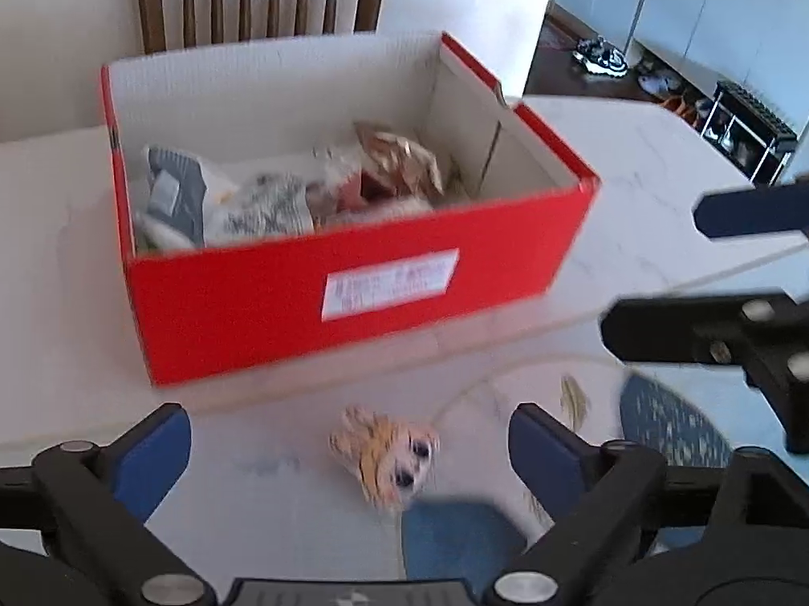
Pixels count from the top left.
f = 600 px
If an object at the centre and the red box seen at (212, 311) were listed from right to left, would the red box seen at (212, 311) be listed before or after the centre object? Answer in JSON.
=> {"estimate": "after"}
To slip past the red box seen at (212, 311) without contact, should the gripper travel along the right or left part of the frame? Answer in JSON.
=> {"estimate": "right"}
